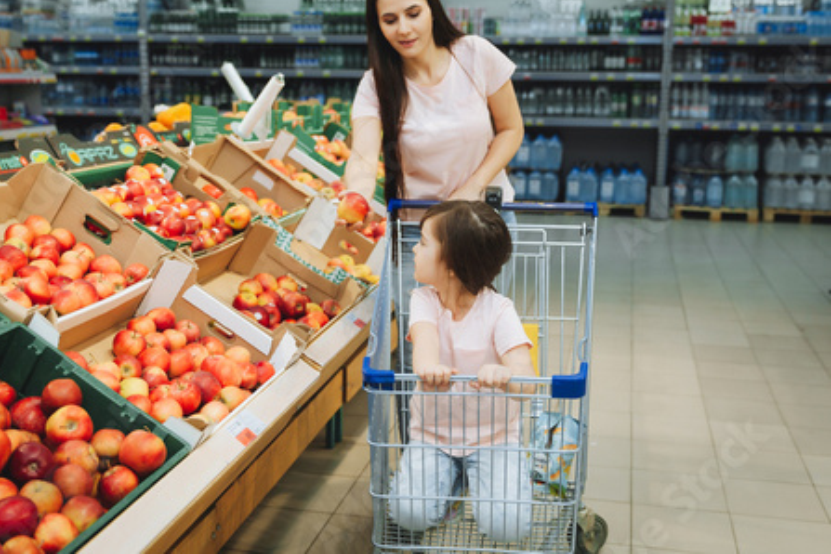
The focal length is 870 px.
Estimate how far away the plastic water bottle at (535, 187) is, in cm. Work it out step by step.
Opposite edges: (535, 170), (534, 200)
Actual size ≈ 29.9 cm
Size in pixels = √((535 - 534)² + (200 - 170)²) = 30 px
Depth = focal length · actual size / size in pixels = 870 · 29.9 / 30 = 867.1 cm
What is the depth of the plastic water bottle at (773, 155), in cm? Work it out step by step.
Opposite edges: (775, 136), (775, 174)
Actual size ≈ 35.9 cm
Size in pixels = 174 - 136 = 38 px
Depth = focal length · actual size / size in pixels = 870 · 35.9 / 38 = 821.9 cm
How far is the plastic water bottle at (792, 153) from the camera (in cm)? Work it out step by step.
Opposite edges: (793, 136), (792, 173)
Actual size ≈ 34.8 cm
Size in pixels = √((793 - 792)² + (173 - 136)²) = 37 px
Depth = focal length · actual size / size in pixels = 870 · 34.8 / 37 = 818.3 cm
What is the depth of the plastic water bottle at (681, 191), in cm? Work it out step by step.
Opposite edges: (680, 173), (680, 205)
Actual size ≈ 31.0 cm
Size in pixels = 205 - 173 = 32 px
Depth = focal length · actual size / size in pixels = 870 · 31.0 / 32 = 842.8 cm
